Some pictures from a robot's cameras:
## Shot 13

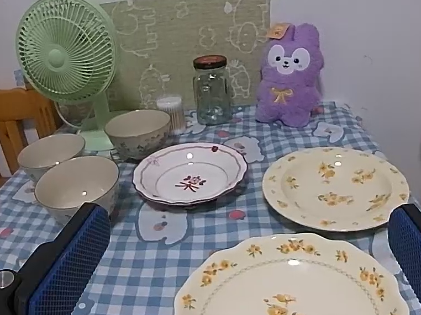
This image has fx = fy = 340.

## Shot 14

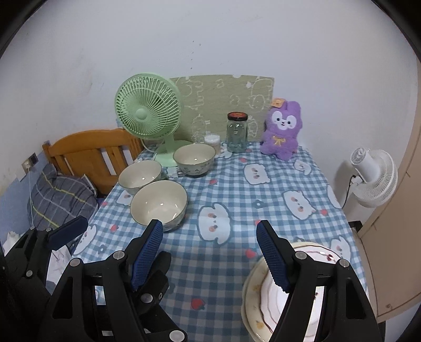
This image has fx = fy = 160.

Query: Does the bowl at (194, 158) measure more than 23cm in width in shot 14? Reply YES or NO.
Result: NO
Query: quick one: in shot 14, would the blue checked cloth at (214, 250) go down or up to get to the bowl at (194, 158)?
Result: up
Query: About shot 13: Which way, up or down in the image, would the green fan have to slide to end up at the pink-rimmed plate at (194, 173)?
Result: down
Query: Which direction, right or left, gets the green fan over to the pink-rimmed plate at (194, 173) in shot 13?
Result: right
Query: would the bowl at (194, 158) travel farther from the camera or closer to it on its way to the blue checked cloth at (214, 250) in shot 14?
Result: closer
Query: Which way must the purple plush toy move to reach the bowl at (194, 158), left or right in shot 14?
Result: left
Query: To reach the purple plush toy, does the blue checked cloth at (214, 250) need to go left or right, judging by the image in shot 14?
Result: right
